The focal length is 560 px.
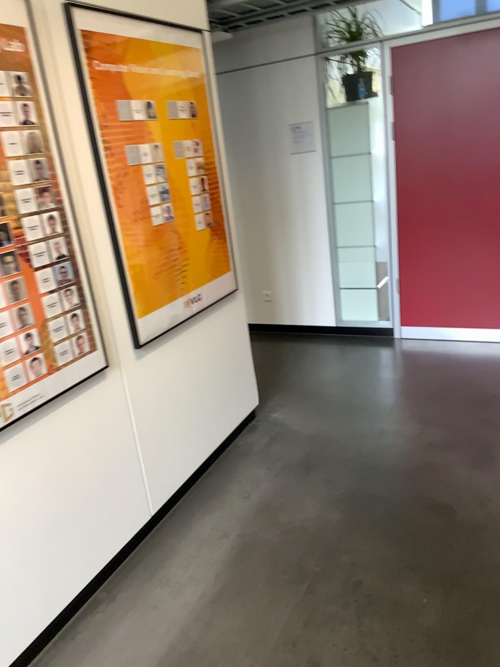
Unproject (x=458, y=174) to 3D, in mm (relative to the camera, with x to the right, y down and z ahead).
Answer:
(1457, -1054, 3871)

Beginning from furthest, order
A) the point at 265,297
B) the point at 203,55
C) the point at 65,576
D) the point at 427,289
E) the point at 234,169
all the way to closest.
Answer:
the point at 265,297, the point at 234,169, the point at 427,289, the point at 203,55, the point at 65,576

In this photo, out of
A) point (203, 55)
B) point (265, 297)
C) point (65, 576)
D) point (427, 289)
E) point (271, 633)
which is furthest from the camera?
point (265, 297)

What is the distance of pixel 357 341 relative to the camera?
14.6 feet

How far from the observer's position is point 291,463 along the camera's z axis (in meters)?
2.91

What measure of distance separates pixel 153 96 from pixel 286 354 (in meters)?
2.45

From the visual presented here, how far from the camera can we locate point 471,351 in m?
4.02

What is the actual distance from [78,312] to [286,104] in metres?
2.91

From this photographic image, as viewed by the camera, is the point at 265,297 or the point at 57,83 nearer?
the point at 57,83

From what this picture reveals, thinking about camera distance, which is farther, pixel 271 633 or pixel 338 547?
pixel 338 547

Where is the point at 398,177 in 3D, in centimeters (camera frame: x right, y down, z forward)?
(109, -108, 405)

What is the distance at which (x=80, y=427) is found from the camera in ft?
6.84

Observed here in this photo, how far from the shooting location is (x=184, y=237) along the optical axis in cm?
264

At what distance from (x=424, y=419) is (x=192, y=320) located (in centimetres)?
145

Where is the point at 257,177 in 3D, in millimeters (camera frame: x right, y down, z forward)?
(74, -1217, 4547)

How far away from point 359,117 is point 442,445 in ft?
8.49

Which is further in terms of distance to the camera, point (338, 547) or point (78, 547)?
point (338, 547)

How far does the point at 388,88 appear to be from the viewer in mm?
3898

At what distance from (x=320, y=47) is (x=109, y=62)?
8.05ft

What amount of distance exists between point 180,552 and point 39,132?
1.72 m

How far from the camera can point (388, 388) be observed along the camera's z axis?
11.8 ft

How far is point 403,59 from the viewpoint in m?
3.79

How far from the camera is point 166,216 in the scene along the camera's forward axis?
250cm
